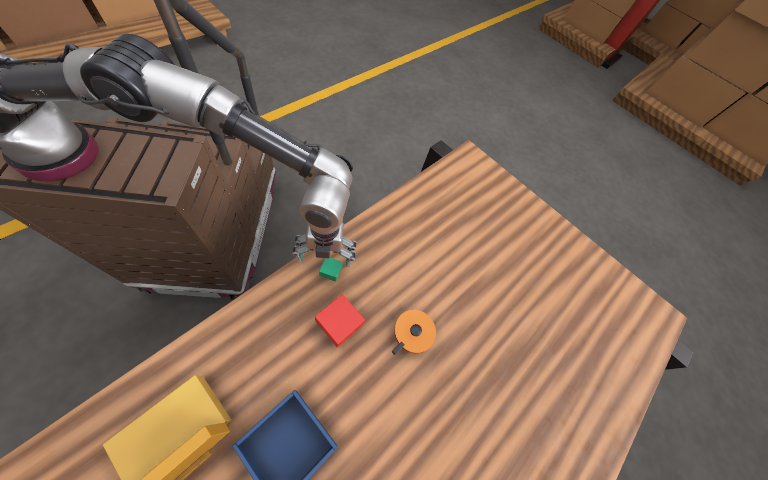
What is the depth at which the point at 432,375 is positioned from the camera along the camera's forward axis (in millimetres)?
780

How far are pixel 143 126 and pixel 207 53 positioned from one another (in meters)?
1.608

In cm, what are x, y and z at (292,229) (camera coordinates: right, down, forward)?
(-53.3, -6.1, 177.8)

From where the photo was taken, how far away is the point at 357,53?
269.0cm

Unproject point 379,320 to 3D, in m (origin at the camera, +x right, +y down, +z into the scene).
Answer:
(-0.012, 0.217, 0.825)

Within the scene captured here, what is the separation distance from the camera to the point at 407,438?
27.81 inches

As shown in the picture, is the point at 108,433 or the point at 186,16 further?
the point at 186,16

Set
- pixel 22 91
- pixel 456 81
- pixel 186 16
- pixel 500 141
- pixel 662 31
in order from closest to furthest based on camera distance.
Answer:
1. pixel 22 91
2. pixel 186 16
3. pixel 500 141
4. pixel 456 81
5. pixel 662 31

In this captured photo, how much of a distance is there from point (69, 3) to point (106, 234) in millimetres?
2060

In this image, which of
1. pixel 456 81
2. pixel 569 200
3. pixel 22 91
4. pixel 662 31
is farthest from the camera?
pixel 662 31

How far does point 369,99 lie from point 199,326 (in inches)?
85.34

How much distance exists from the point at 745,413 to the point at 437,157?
2.251 m

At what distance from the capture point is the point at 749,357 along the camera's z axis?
1.866 m

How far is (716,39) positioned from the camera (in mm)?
2384

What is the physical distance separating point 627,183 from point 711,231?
2.258ft

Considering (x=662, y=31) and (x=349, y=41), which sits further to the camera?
(x=662, y=31)

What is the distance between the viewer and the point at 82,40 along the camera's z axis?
2.004m

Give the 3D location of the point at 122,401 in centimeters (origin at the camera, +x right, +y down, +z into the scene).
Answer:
(-56.0, 34.6, 65.4)

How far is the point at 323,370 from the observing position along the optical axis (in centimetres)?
74.5

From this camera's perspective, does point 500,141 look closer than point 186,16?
No

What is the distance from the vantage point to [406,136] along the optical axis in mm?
2296

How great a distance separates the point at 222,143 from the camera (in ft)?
3.519

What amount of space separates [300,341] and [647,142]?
3.458 m
